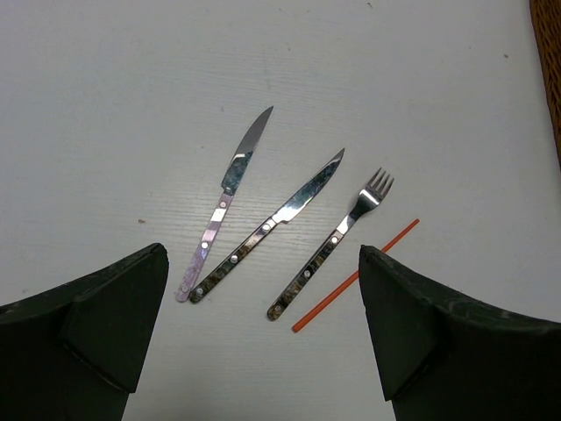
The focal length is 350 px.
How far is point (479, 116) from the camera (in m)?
0.441
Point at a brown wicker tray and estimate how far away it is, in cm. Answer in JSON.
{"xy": [548, 30], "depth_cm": 47.2}
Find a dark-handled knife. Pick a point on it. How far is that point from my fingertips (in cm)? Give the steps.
Where the fingertips would meet: at (261, 252), depth ~ 14.9 cm
Dark-handled knife: at (312, 188), depth ~ 38.0 cm
Forward = object depth - fingertip depth = 38.0 - 14.9 = 23.1 cm
Right of the fingertips ~ 4.8 cm
Down from the fingertips ~ -4.5 cm
Straight-line distance = sqrt(forward**2 + right**2 + down**2) = sqrt(23.1**2 + 4.8**2 + (-4.5)**2) = 24.0 cm
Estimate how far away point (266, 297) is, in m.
0.346
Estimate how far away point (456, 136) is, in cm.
42.8
